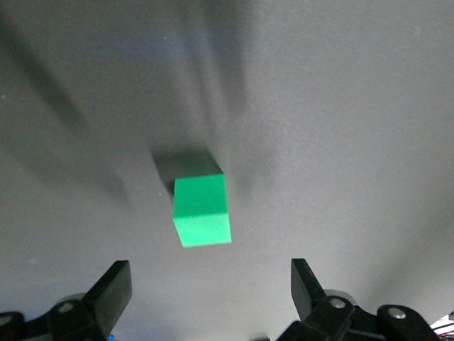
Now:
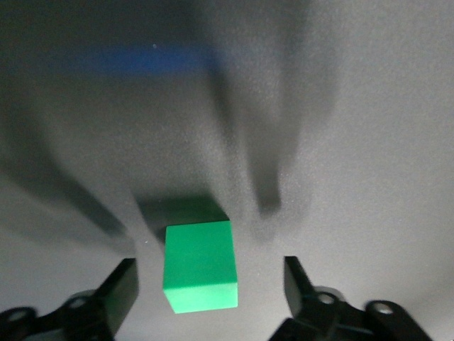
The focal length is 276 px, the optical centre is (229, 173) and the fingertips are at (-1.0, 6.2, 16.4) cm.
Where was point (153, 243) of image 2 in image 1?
[165, 194]
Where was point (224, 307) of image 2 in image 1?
[221, 241]
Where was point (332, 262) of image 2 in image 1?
[312, 218]
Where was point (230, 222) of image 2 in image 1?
[223, 174]
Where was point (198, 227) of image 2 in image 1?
[200, 180]
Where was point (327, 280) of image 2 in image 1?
[312, 237]
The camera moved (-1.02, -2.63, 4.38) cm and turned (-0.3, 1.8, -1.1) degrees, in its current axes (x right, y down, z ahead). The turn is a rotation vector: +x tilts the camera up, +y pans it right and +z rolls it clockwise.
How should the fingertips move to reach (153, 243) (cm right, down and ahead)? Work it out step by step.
Same point in image 1: (165, 194)
Lens distortion: small
Without the rotation = (165, 194) rotated by (0.3, -1.8, 1.1) degrees = (155, 191)
Parallax in y = 191 - 243 = -52 px
Pixels from centre = 191 - 173 = 18 px
Depth = (focal length * move down - pixels from centre * move ahead) / parallax = (276 * (-2.63) - 18 * 4.38) / (-52) = (-725.88 - 78.84) / (-52) = -804.72 / (-52) = 15.5 cm
Right of the camera = (x - centre x) * depth / focal length = (153 - 229) * 15.5 / 276 = -4.3 cm
Down from the camera = (y - centre y) * depth / focal length = (243 - 173) * 15.5 / 276 = 3.9 cm
Offset = (right, down, depth) - fingertips = (-4.3, 3.9, 15.5) - (-1.0, 6.2, 16.4) = (-3.3, -2.3, -0.9) cm
Between the fingers? no
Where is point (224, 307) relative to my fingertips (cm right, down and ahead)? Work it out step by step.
Same point in image 1: (221, 241)
Lens distortion: small
Without the rotation = (221, 241) rotated by (0.3, -1.8, 1.1) degrees = (211, 239)
Parallax in y = 239 - 307 = -68 px
Pixels from centre = 239 - 173 = 66 px
Depth = (focal length * move down - pixels from centre * move ahead) / parallax = (276 * (-2.63) - 66 * 4.38) / (-68) = (-725.88 - 289.08) / (-68) = -1014.96 / (-68) = 14.9 cm
Right of the camera = (x - centre x) * depth / focal length = (224 - 229) * 14.9 / 276 = -0.3 cm
Down from the camera = (y - centre y) * depth / focal length = (307 - 173) * 14.9 / 276 = 7.2 cm
Offset = (right, down, depth) - fingertips = (-0.3, 7.2, 14.9) - (-1.0, 6.2, 16.4) = (0.7, 1.0, -1.5) cm
Between the fingers? yes
